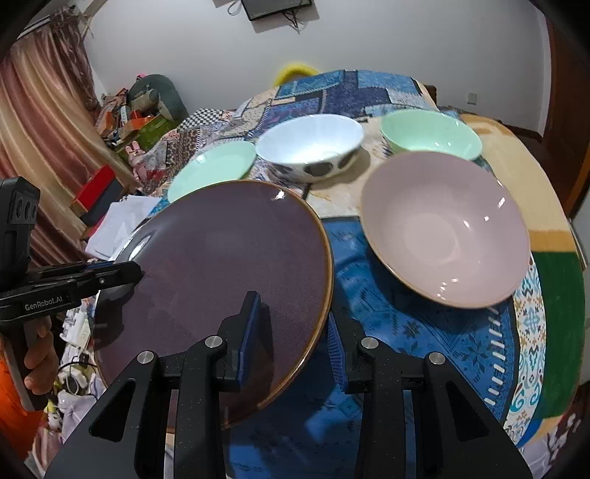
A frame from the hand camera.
Give me the range from the camera to the red box at 96,186. No need to be exact. -> From the look of it, the red box at 96,186 is 80 centimetres from the camera.
Give me the range from the camera to the surface at 103,277. No need to be exact. -> From the look of it, the surface at 103,277 is 14 centimetres from the camera.
Give me the range from the camera to the patchwork tablecloth at 372,88. No need to be exact. -> From the look of it, the patchwork tablecloth at 372,88 is 50 centimetres from the camera.
Give me the range from the camera to the surface at 334,425. No need to be exact. -> From the look of it, the surface at 334,425 is 11 centimetres from the camera.
Give me the range from the camera to the surface at 369,375. No need to be exact. -> From the look of it, the surface at 369,375 is 6 centimetres from the camera.
